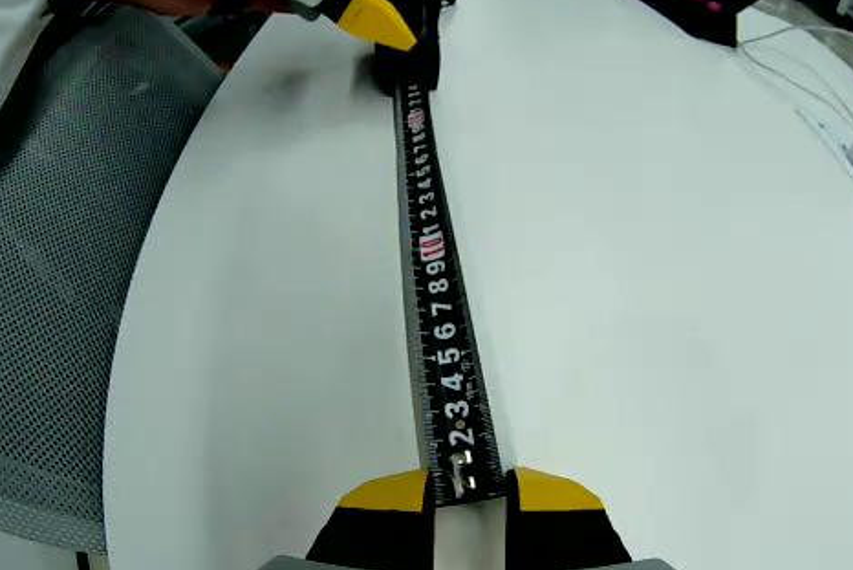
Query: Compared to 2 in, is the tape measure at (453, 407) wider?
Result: no
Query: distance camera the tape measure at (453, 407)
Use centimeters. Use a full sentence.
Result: The camera is separated from the tape measure at (453, 407) by 13 cm.
